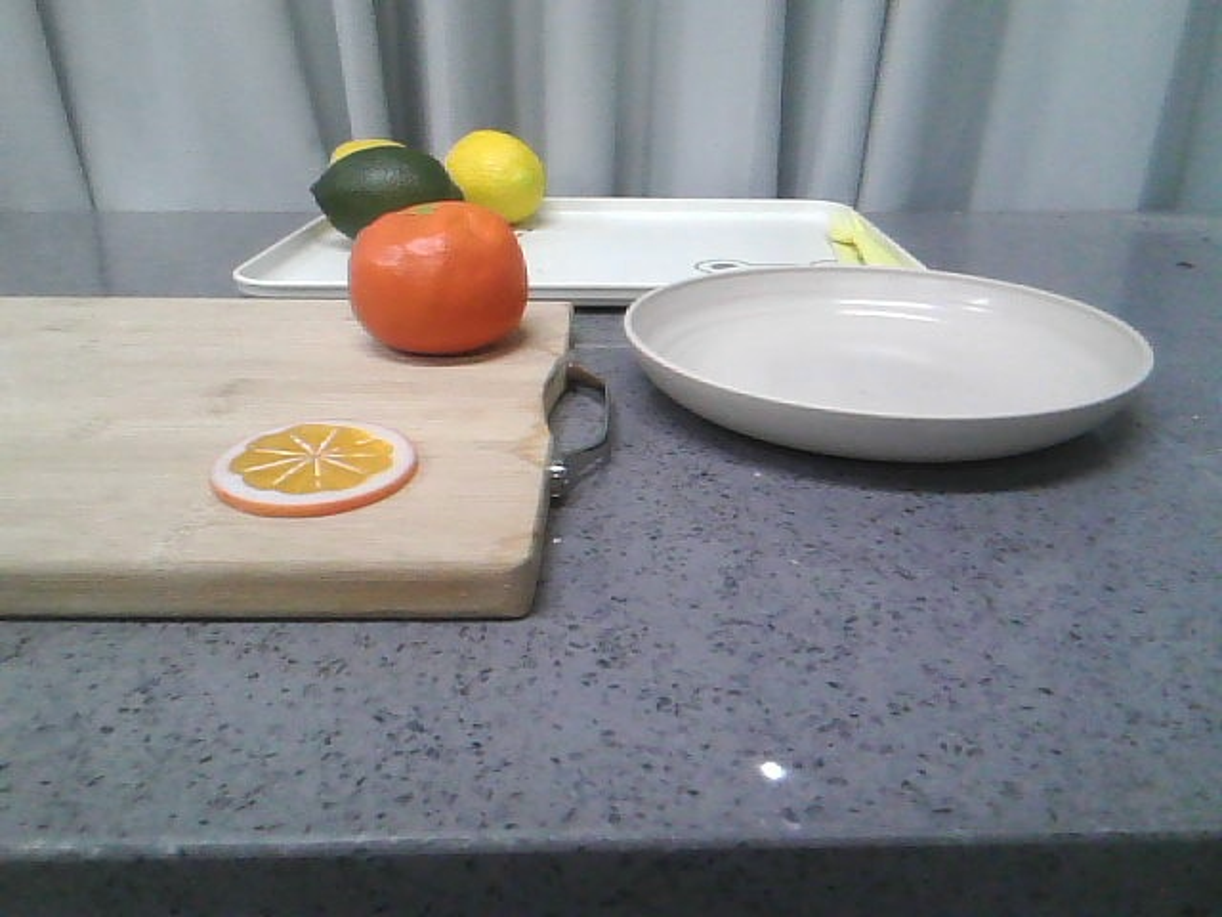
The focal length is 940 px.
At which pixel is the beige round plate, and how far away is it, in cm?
(1005, 358), 40.6 cm
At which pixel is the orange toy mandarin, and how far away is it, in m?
(430, 276), 0.343 m
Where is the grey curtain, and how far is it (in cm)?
(107, 106), 74.1 cm
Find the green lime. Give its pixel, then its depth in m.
(359, 186), 0.575 m
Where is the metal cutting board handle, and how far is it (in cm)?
(568, 375), 38.0 cm
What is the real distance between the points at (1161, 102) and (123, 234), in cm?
84.3
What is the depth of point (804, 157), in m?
0.767
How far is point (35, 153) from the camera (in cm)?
72.6
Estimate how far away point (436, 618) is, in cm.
23.4
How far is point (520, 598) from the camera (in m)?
0.234
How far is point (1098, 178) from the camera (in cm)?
76.5
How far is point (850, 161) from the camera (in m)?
0.746
